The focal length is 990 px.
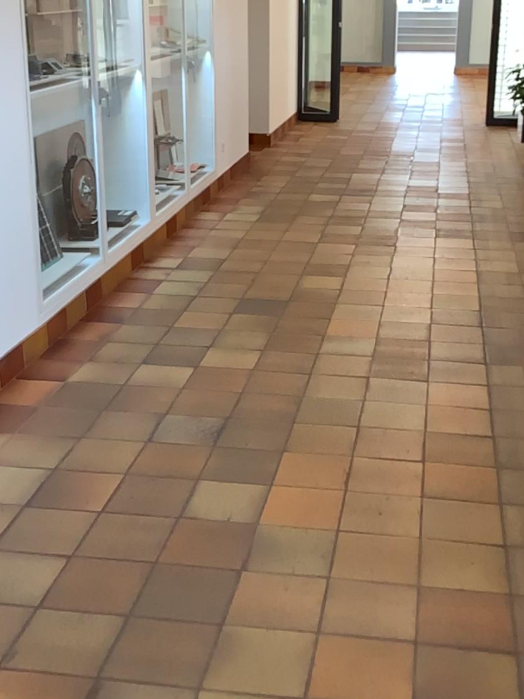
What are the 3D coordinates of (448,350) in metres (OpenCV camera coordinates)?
(0.85, 0.01, 4.48)

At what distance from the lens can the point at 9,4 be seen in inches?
151

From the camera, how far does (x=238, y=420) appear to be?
3.86 meters

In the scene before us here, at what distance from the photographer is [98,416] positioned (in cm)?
390

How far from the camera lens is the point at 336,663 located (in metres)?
2.54

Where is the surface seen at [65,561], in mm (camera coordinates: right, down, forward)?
(-567, 607, 2973)

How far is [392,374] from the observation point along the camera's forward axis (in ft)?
14.0

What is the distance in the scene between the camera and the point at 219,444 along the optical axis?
3.68 meters

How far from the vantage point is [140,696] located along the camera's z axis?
8.00 ft

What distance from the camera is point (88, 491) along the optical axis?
11.0ft

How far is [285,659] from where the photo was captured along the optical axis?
256 centimetres

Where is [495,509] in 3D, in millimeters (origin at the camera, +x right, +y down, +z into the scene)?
(745, 508, 3201)
